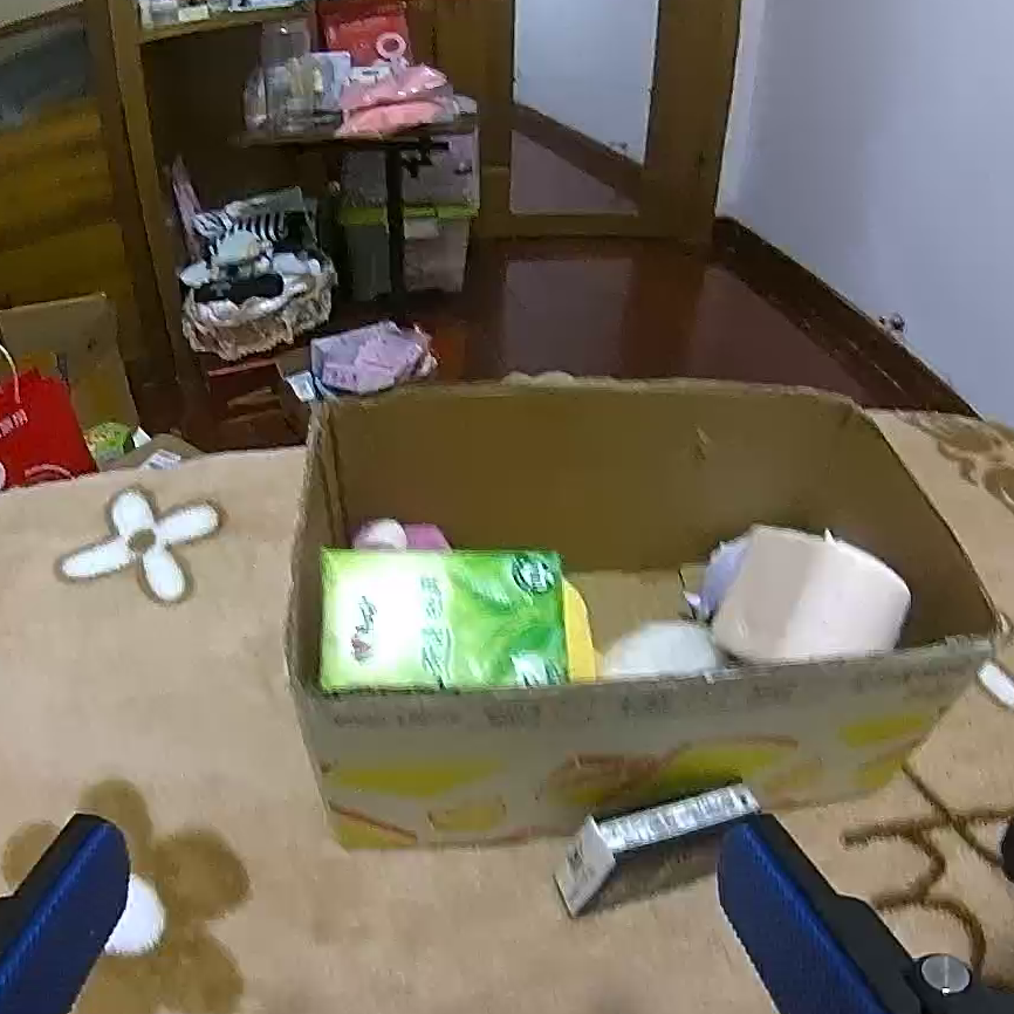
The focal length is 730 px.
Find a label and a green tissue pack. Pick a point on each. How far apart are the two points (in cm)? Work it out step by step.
Label: at (656, 835), depth ≈ 21.8 cm
Green tissue pack: at (440, 632), depth ≈ 20.7 cm
Difference in the image plane ≈ 9.6 cm
Depth difference = 21.8 - 20.7 = 1.1 cm
Distance = sqrt(difference in the image plane^2 + depth difference^2) = sqrt(9.6^2 + 1.1^2) = 9.7 cm
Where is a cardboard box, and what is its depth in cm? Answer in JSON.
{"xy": [621, 753], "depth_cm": 22.0}
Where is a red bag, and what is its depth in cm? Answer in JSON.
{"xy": [2, 436], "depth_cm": 78.8}
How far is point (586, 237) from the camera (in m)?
1.842
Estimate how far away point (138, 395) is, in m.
1.258
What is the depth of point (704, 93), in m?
1.499
